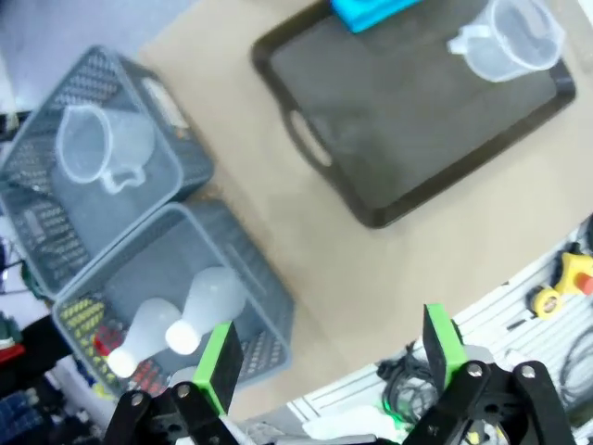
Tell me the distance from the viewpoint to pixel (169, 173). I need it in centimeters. The camera is 45 cm from pixel (169, 173).
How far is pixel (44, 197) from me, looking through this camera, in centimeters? Somewhere near 46 cm.
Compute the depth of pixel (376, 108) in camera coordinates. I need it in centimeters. Close to 40 cm.
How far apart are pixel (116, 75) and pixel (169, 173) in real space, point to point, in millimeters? Roughly 168 mm in a straight line.
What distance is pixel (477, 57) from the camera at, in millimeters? It's about 332 mm away.
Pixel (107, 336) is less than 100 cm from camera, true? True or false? True
